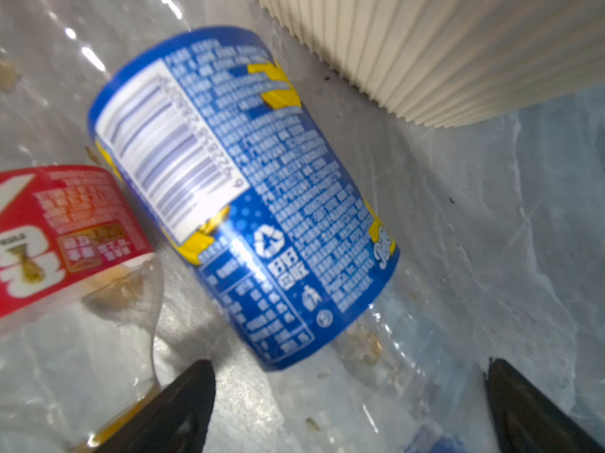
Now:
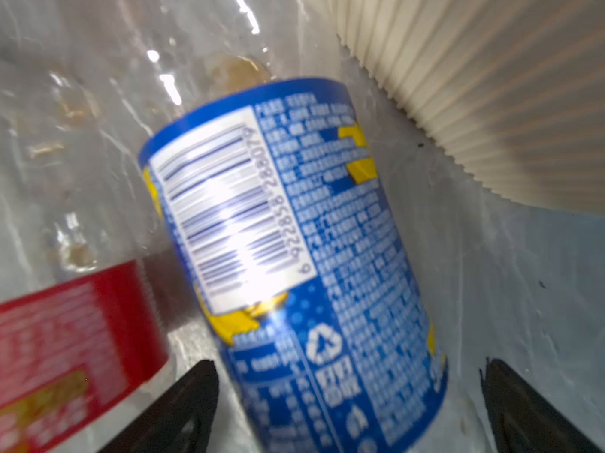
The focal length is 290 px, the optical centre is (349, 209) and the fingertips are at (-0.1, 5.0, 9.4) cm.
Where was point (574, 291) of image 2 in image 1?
[482, 205]
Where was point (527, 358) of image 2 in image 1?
[443, 269]
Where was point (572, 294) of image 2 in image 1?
[480, 208]
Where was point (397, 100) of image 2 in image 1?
[300, 36]
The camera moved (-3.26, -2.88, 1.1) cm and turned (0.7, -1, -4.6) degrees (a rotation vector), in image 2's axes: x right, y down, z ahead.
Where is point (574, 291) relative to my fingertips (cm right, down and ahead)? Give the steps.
Same point in image 1: (482, 205)
Lens distortion: small
Without the rotation = (482, 205) rotated by (-0.7, 1, 4.6) degrees = (488, 219)
Parallax in x = 488 - 574 = -86 px
Pixels from centre = 488 - 349 = 139 px
Depth = (focal length * move right - pixels from centre * move ahead) / parallax = (290 * (-3.26) - 139 * 1.1) / (-86) = (-945.4 - 152.9) / (-86) = -1098.3 / (-86) = 12.8 cm
Right of the camera: about 10.0 cm
Down from the camera: about 3.4 cm
From the fingertips = (right, down, depth) - fingertips = (10.0, 3.4, 12.8) - (-0.1, 5.0, 9.4) = (10.1, -1.6, 3.4) cm
If I closed now, would that point be between the fingertips? no
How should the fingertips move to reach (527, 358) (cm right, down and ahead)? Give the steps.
Same point in image 1: (443, 269)
Lens distortion: small
Without the rotation = (443, 269) rotated by (-0.7, 1, 4.6) degrees = (444, 281)
Parallax in x = 444 - 527 = -83 px
Pixels from centre = 444 - 349 = 95 px
Depth = (focal length * move right - pixels from centre * move ahead) / parallax = (290 * (-3.26) - 95 * 1.1) / (-83) = (-945.4 - 104.5) / (-83) = -1049.9 / (-83) = 12.6 cm
Right of the camera: about 7.7 cm
Down from the camera: about 6.1 cm
From the fingertips = (right, down, depth) - fingertips = (7.7, 6.1, 12.6) - (-0.1, 5.0, 9.4) = (7.8, 1.1, 3.2) cm
If I closed now, would that point be between the fingertips? no
